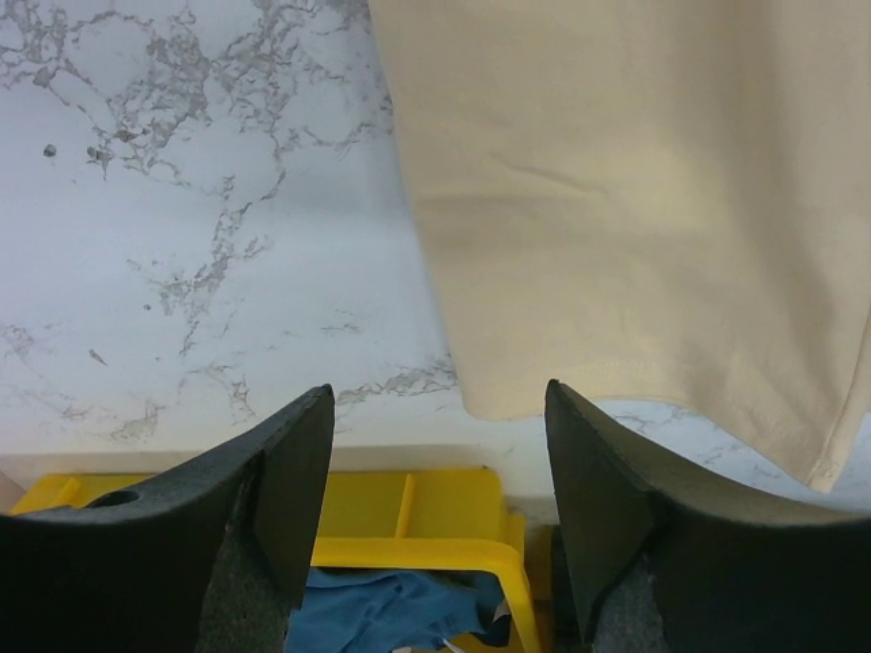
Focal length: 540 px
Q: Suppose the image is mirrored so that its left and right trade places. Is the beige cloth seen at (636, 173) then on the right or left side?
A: Left.
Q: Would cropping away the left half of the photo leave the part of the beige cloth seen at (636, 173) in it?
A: Yes.
